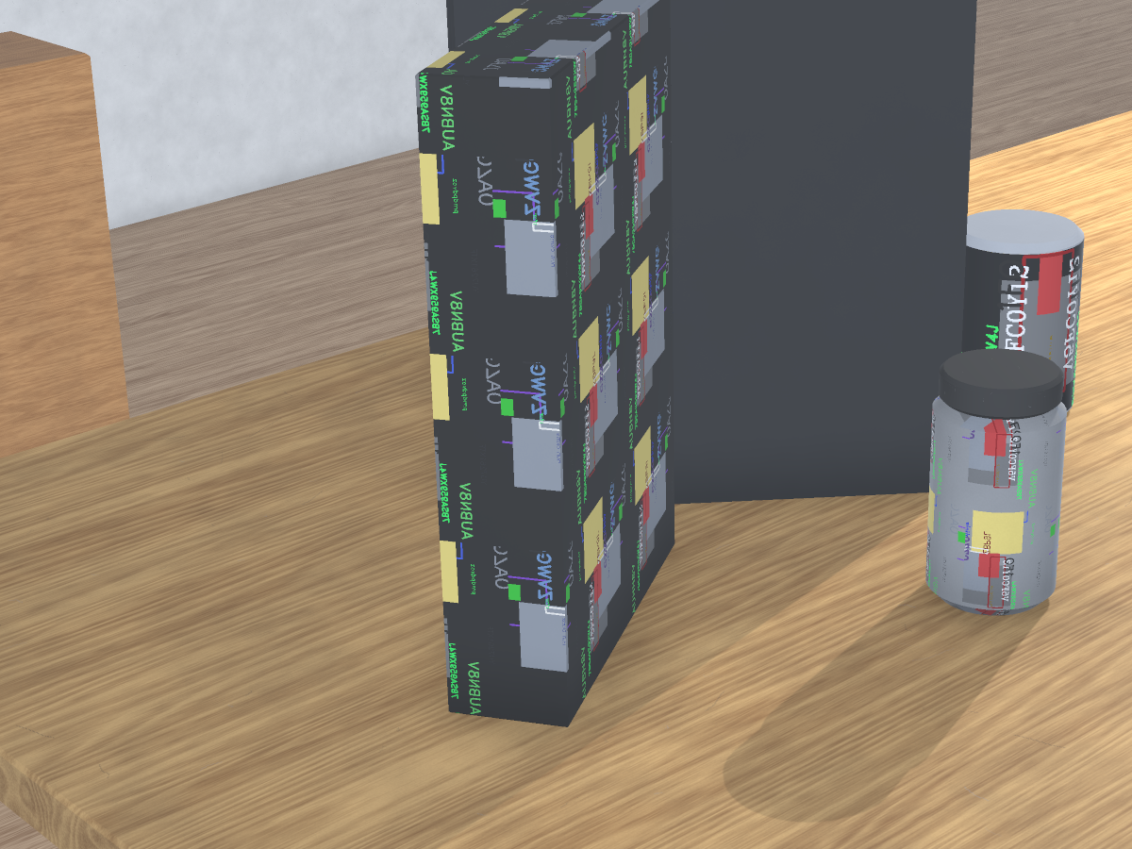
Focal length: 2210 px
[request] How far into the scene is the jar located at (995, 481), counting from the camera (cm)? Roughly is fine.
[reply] Roughly 102 centimetres.
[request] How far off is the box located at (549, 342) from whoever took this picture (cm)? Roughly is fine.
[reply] Roughly 90 centimetres.
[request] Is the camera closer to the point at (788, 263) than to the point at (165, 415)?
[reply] Yes.
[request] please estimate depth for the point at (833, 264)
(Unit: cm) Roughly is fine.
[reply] Roughly 114 centimetres.
